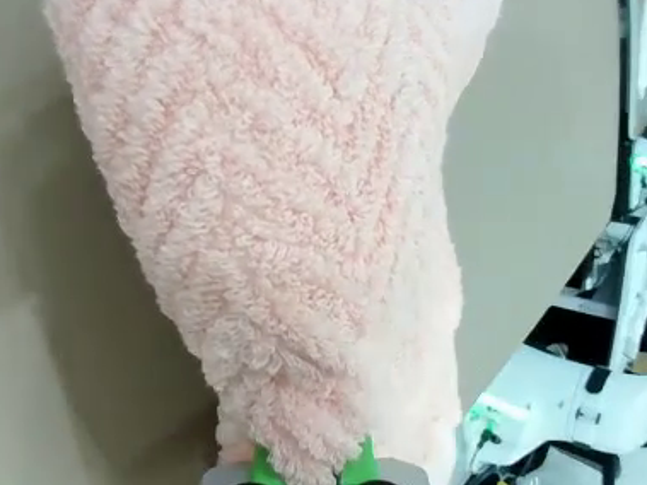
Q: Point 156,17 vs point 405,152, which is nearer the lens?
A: point 156,17
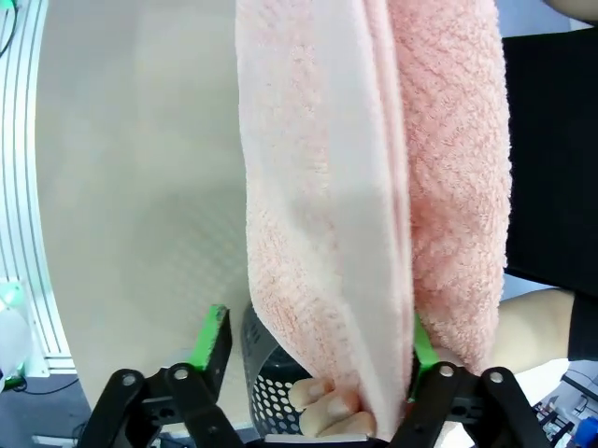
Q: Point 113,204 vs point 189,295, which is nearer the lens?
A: point 113,204
